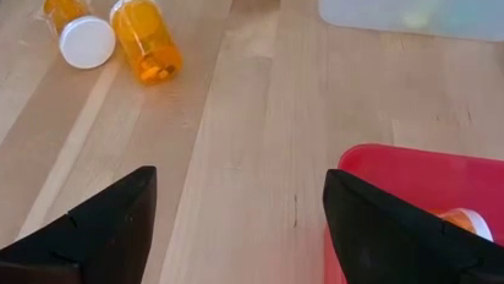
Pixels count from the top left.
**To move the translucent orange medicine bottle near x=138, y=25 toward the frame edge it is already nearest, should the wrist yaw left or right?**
right

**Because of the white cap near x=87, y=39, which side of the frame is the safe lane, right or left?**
right

